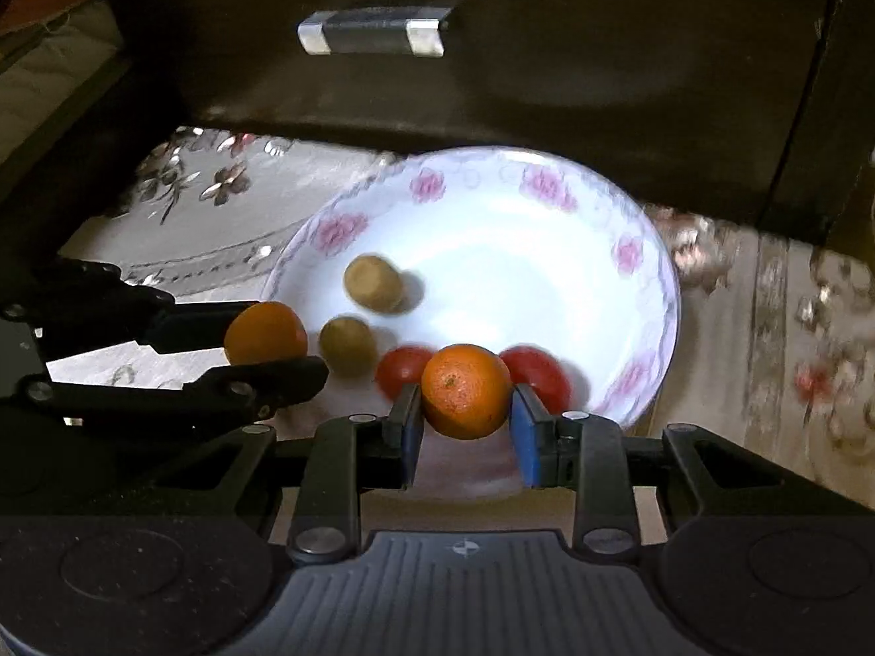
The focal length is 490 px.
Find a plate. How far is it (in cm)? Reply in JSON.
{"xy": [511, 245], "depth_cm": 24.0}
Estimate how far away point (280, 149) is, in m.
0.322
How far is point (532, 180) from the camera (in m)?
0.245
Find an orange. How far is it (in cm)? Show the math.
Location: (463, 380)
Endpoints: (465, 344), (465, 439)
Size in pixels = 439 - 344 = 95 px
Actual size ≈ 2.6 cm
Depth = focal length * actual size / size in pixels = 490 * 2.6 / 95 = 13.4 cm
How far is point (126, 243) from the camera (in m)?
0.294
